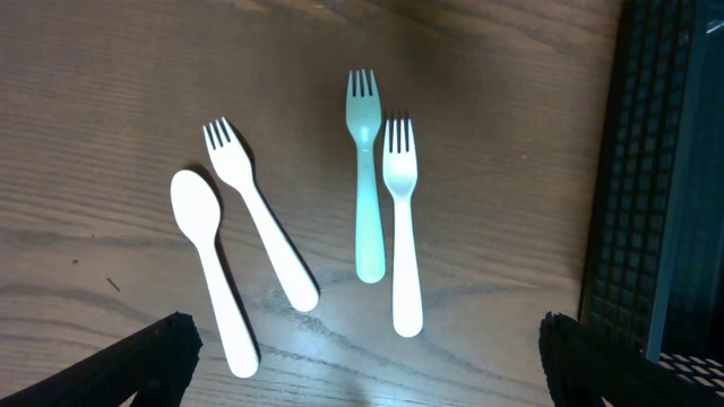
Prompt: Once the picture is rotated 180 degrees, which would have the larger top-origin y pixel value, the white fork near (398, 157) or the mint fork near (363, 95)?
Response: the mint fork

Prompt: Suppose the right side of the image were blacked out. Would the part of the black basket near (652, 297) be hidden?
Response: yes

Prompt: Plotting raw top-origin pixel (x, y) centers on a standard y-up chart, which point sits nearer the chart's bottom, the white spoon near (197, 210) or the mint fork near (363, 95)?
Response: the mint fork

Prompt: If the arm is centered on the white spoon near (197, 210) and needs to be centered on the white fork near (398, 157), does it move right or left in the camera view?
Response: right

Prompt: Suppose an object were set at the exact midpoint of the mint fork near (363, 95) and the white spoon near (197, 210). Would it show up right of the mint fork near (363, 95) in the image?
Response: no

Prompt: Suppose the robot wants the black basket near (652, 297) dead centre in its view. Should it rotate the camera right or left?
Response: right

